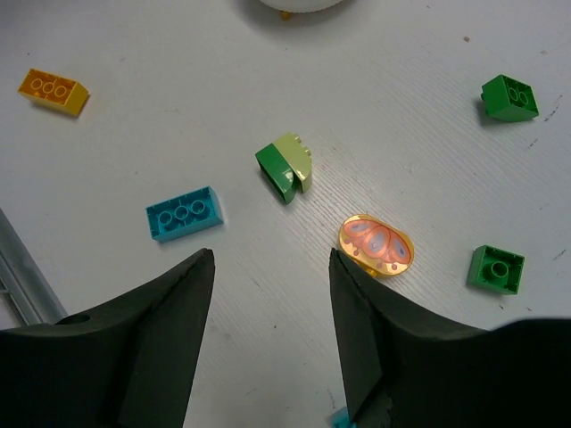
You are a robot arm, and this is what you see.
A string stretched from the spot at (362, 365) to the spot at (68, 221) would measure 36 centimeters.
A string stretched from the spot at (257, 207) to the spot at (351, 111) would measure 14 centimeters.
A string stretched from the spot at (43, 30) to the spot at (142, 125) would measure 20 centimeters.
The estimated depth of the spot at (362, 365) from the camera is 9 centimeters.
